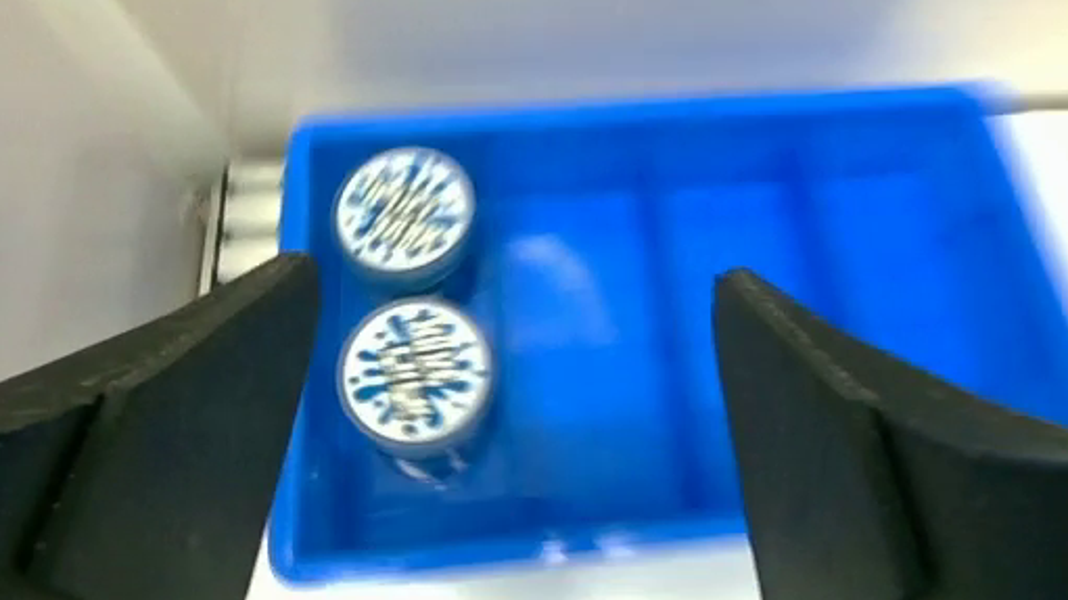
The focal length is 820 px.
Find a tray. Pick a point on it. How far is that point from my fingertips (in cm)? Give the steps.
Where the fingertips would meet: pixel (509, 281), depth ≈ 14.9 cm
Tray: pixel (870, 201), depth ≈ 46.5 cm
Forward = object depth − fingertip depth = 46.5 − 14.9 = 31.6 cm
Right of the fingertips ≈ 19.2 cm
Down from the fingertips ≈ -1.0 cm
Straight-line distance = √(forward² + right² + down²) = √(31.6² + 19.2² + (-1.0)²) = 37.0 cm
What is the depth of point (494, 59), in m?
0.44
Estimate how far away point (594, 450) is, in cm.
39.3
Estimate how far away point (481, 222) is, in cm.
44.3
